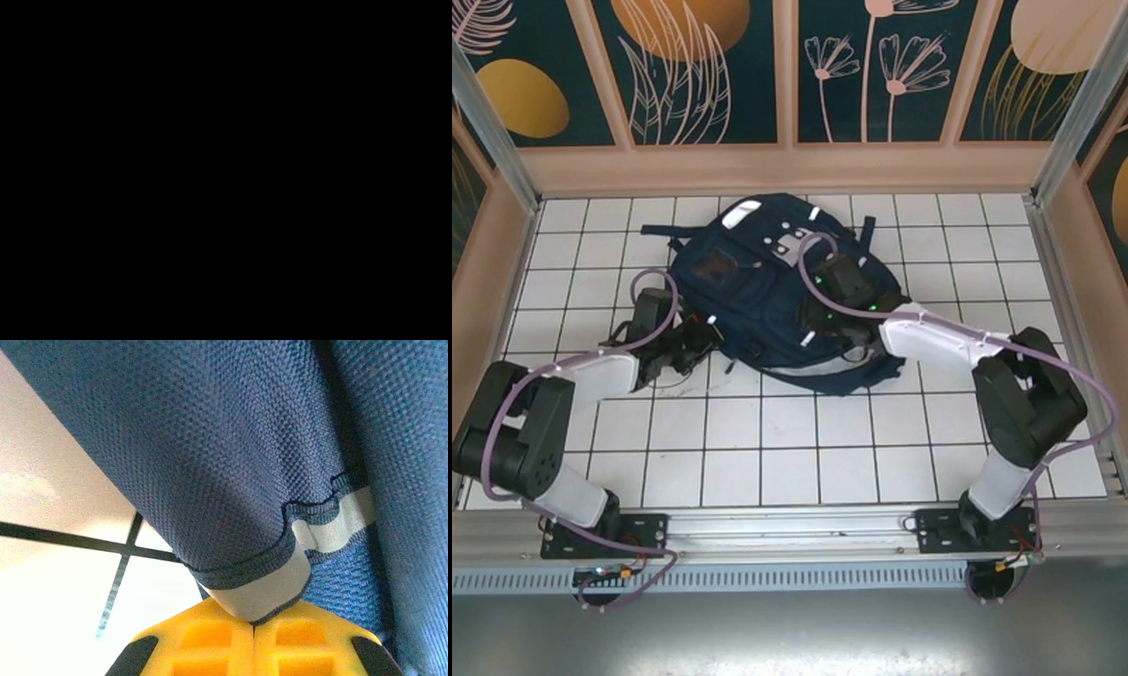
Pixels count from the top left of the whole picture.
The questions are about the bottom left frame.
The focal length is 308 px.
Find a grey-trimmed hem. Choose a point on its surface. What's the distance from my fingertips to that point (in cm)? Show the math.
Where the fingertips would meet: at (251, 603), depth ≈ 9.4 cm
Grey-trimmed hem: at (256, 587), depth ≈ 6.5 cm
Ahead = object depth − fingertip depth = 6.5 − 9.4 = -2.9 cm
Right of the fingertips ≈ 0.1 cm
Down from the fingertips ≈ -1.4 cm
Distance = √(ahead² + right² + down²) = √((-2.9)² + 0.1² + (-1.4)²) = 3.2 cm
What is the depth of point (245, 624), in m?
0.07
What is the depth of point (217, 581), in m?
0.06
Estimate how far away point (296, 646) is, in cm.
6.1
